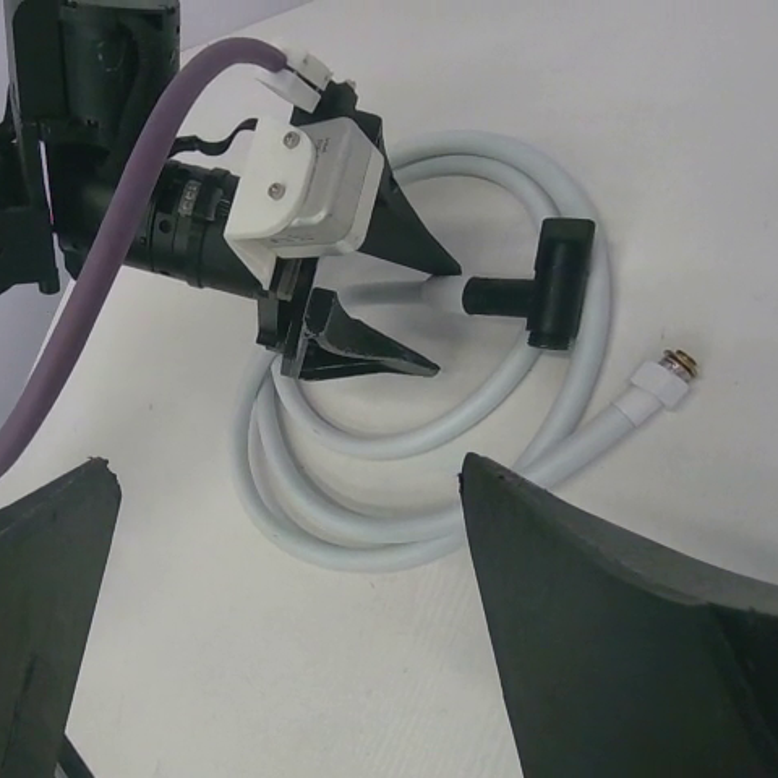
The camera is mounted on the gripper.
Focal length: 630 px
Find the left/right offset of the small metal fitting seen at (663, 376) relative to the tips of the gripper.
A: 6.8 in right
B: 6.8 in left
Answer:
A
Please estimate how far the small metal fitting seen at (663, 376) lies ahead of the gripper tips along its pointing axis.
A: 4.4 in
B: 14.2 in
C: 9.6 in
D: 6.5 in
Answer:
A
